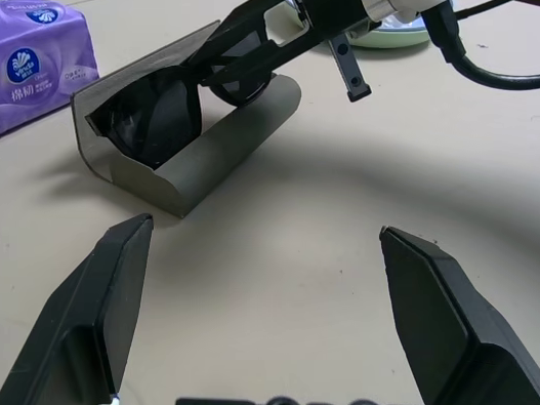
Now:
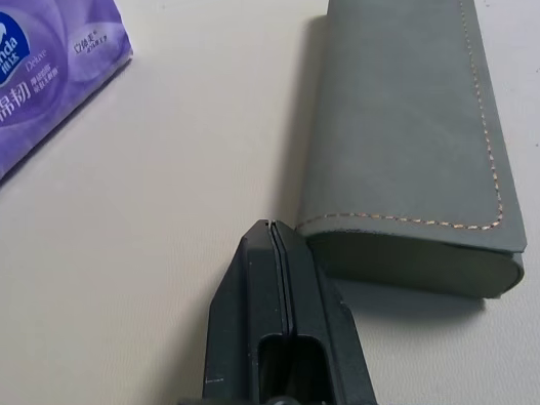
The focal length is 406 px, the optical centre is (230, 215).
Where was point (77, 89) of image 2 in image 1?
[61, 97]
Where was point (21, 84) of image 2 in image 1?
[29, 85]
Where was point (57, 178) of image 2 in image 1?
[35, 138]
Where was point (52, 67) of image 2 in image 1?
[49, 82]
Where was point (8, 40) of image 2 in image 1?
[29, 63]
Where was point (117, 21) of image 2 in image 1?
[94, 67]
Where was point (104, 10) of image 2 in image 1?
[87, 60]
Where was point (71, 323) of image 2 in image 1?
[16, 197]
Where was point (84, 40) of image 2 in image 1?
[71, 73]
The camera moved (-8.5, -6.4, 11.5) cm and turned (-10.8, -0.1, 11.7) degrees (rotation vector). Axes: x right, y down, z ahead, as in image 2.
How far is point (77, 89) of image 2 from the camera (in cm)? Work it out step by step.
Same point in image 1: (61, 97)
Lens distortion: small
Corrected for the turn = (61, 97) rotated by (10.8, 0.1, -11.7) degrees = (20, 50)
Parallax in x = 20 − 77 = -57 px
Pixels from centre = 20 − 230 = -210 px
Depth = (focal length × move right − pixels from centre × move ahead) ÷ parallax = (406 × (-8.5) − (-210) × 11.5) ÷ (-57) = (-3451 − (-2415)) ÷ (-57) = -1036 ÷ (-57) = 18.2 cm
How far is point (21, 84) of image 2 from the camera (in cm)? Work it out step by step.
Same point in image 1: (29, 85)
Lens distortion: small
Corrected for the turn = (29, 85) rotated by (10.8, 0.1, -11.7) degrees = (-17, 43)
Parallax in y = 43 − 84 = -41 px
Pixels from centre = 43 − 215 = -172 px
Depth = (focal length × move down − pixels from centre × move ahead) ÷ parallax = (406 × (-6.4) − (-172) × 11.5) ÷ (-41) = (-2598.4 − (-1978)) ÷ (-41) = -620.4 ÷ (-41) = 15.1 cm
